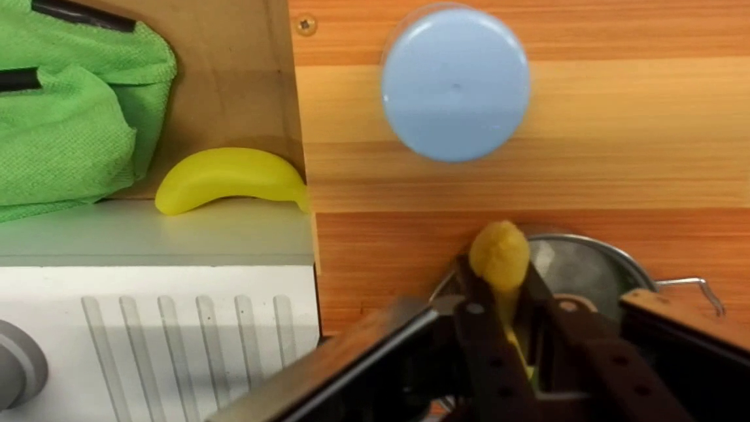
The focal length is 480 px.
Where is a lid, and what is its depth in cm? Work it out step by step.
Pixel: (454, 80)
Opposite edges: (381, 84), (529, 84)
Apparent span = 529 − 381 = 148 px
True span ≈ 3.8 cm
Depth = focal length × true span ÷ apparent span = 480 × 3.8 ÷ 148 = 12.3 cm
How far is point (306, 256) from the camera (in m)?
0.228
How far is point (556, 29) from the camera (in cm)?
17.8
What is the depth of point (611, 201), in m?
0.203
